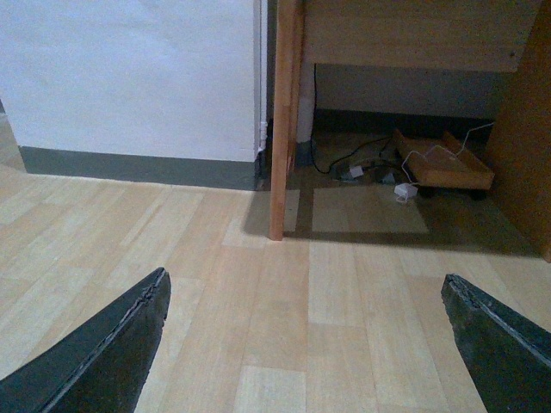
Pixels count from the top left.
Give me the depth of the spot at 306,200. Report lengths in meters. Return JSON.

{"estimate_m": 1.180}

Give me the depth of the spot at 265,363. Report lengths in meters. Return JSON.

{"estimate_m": 0.646}

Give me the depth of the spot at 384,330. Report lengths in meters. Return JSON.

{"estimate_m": 0.720}

